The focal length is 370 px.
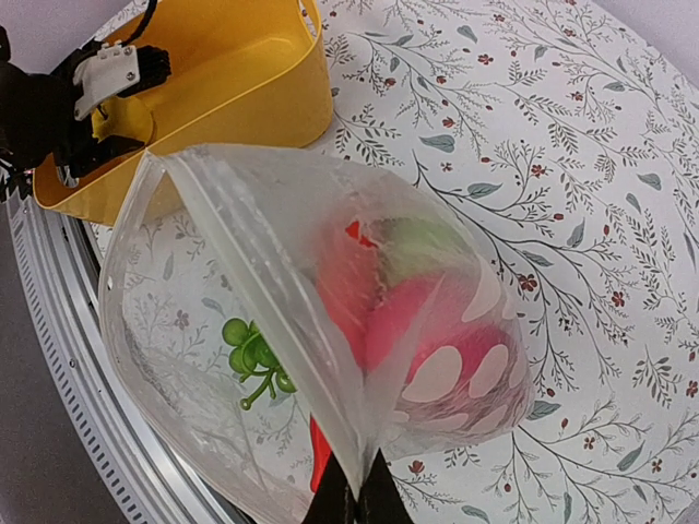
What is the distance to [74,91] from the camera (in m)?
0.241

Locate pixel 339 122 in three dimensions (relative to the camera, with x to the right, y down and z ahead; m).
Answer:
(-0.012, -0.135, 0.352)

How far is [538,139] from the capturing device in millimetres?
314

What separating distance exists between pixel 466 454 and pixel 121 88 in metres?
0.414

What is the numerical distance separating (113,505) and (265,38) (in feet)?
1.873

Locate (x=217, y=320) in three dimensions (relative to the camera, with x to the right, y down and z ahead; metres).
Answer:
(-0.117, 0.053, 0.311)

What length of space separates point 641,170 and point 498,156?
159mm

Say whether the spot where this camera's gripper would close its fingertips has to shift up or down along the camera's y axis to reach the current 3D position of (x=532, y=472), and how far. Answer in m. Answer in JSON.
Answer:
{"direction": "down", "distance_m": 0.123}

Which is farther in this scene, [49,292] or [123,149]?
[49,292]

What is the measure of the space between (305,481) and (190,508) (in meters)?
0.129

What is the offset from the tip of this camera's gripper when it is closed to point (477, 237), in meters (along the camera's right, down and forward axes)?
(0.106, -0.071, 0.209)

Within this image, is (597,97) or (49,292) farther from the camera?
(49,292)

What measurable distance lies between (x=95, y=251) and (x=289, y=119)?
28.7 centimetres

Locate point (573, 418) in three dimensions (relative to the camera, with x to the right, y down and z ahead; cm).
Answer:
(18.5, 13.2, 25.2)

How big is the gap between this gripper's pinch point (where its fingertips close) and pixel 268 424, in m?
0.227

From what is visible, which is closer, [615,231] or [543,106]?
[615,231]

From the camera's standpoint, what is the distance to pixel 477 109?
33.1cm

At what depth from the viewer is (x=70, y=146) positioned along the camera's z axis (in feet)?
0.844

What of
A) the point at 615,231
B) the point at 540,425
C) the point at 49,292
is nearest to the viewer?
the point at 540,425

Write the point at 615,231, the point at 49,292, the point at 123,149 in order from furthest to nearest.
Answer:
the point at 49,292, the point at 123,149, the point at 615,231

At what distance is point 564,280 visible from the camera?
0.921 ft

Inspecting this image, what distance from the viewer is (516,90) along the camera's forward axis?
13.00 inches

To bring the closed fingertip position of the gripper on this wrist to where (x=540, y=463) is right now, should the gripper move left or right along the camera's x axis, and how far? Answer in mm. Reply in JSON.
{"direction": "right", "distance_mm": 154}

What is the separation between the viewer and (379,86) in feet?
1.165

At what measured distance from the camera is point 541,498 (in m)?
0.239

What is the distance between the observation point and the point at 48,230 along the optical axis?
396 millimetres

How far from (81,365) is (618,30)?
77.7 cm
